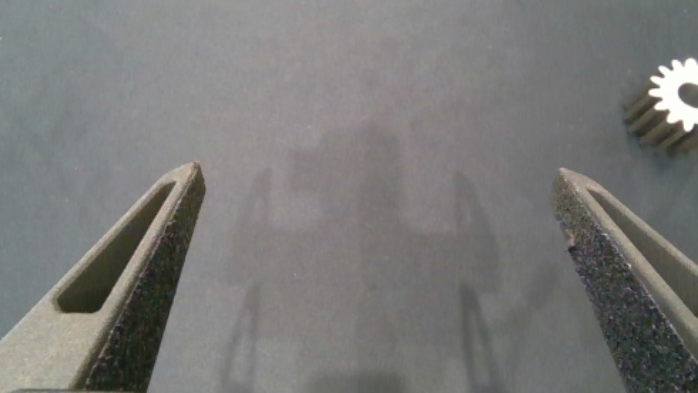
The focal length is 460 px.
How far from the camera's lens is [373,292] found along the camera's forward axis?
224 millimetres

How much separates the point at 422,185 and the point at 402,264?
4.3 cm

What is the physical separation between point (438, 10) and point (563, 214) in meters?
0.200

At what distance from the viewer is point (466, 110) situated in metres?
0.258

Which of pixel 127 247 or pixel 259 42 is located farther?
pixel 259 42

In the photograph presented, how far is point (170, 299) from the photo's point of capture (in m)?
0.097

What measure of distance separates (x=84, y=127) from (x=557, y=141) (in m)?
0.261

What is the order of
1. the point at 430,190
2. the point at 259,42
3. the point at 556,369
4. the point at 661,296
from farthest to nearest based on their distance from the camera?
the point at 259,42
the point at 430,190
the point at 556,369
the point at 661,296

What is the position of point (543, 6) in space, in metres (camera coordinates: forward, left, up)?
(0.283, -0.119, 0.117)

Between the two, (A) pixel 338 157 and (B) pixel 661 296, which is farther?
(A) pixel 338 157

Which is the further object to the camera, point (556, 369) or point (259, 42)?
point (259, 42)

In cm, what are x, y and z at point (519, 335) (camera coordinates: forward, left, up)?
(21.7, -7.9, -6.5)

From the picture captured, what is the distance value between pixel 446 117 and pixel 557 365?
135 mm

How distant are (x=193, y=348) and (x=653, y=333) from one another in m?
0.189

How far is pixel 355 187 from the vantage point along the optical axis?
0.797 ft

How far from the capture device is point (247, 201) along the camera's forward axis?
0.790ft

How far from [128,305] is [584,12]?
0.302 m

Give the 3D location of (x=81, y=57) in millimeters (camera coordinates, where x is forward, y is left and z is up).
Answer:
(272, 161, 84)

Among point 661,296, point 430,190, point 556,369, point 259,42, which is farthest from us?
point 259,42

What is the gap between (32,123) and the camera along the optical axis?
25.7 centimetres

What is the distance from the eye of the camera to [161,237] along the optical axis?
3.65 inches

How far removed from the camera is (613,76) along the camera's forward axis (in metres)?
0.265

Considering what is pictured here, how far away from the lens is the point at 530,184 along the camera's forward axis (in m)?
0.243
